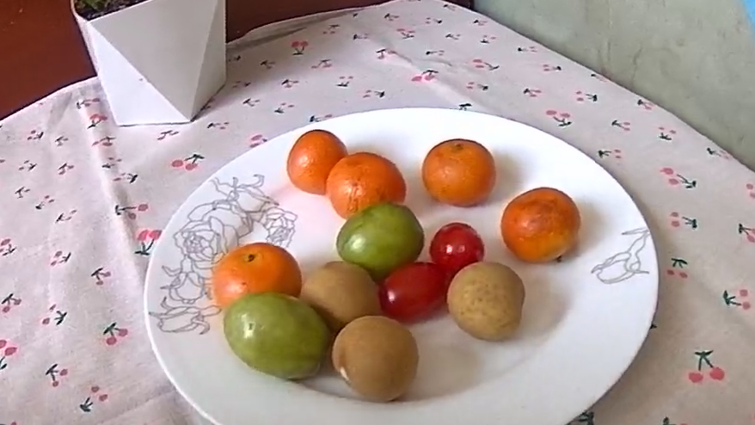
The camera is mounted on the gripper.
For the green fruit at pixel (279,335) and the potted plant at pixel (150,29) to be equally far from the camera by moving only the green fruit at pixel (279,335), should the green fruit at pixel (279,335) go toward the camera or away from the camera?
=> Away from the camera.
When passing the potted plant over to the tomato at pixel (414,289), does the object travel rightward in the photo?
=> Yes.
Would taping a card over the right half of the image leave the potted plant mostly uncovered?
=> Yes.
If this photo were turned upside down, which would then appear lower in it: the green fruit at pixel (279,335) or the potted plant?
=> The potted plant.
If each object's y is its pixel distance from the top edge of the image, which is nearer zero, the potted plant or the tomato at pixel (414,289)?
=> The potted plant.
Is it correct to say that the green fruit at pixel (279,335) sits farther from the camera than the potted plant?
=> No.
